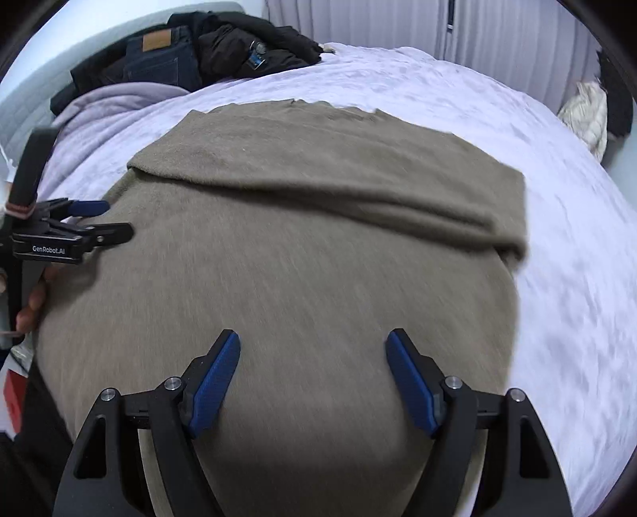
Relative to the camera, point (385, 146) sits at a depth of 20.3 cm.
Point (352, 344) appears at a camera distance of 10.7 cm.
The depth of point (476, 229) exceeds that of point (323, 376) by 2.0 cm.
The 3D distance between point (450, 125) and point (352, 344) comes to 33.7 cm.
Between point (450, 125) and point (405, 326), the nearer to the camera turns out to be point (405, 326).
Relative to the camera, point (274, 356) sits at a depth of 10.6 cm.
